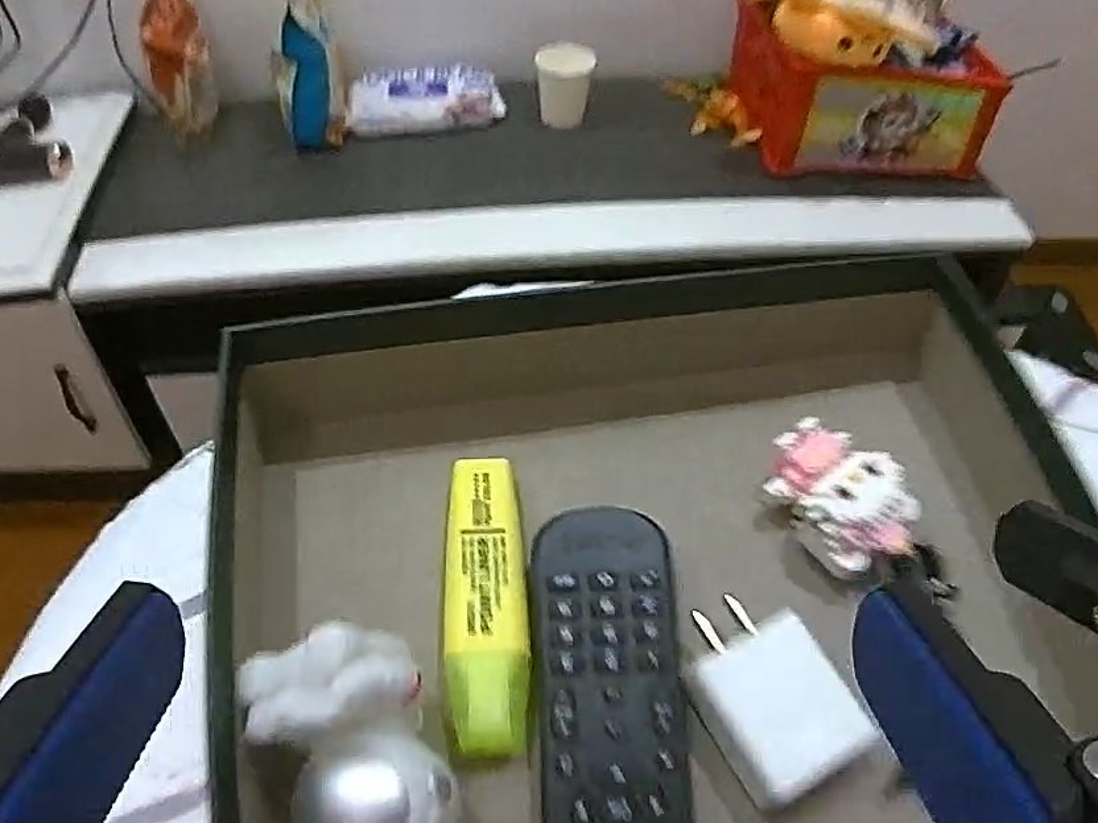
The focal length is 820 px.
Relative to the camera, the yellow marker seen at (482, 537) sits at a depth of 0.26 m.
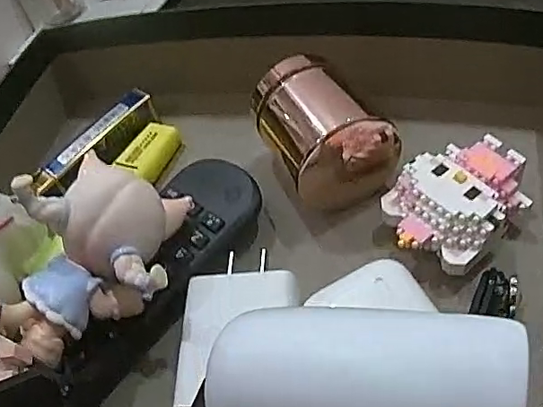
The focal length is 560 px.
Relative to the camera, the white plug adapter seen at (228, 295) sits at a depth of 0.19 m.
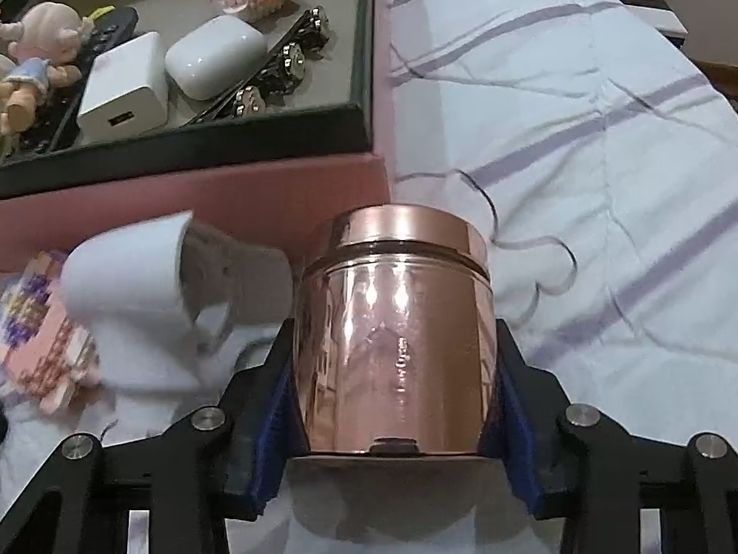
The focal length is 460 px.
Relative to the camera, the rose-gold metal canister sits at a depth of 0.08 m.
